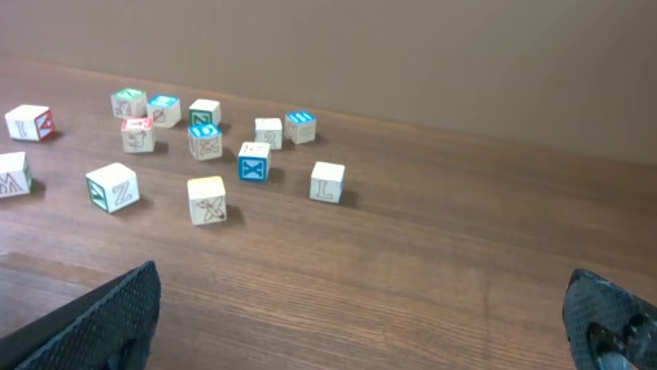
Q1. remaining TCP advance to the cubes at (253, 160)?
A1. 12.5 inches.

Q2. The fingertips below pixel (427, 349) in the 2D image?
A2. No.

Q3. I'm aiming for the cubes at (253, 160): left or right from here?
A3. Left.

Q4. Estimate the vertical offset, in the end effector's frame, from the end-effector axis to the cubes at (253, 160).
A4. Down by 5.4 inches.

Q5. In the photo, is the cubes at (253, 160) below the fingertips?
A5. No.

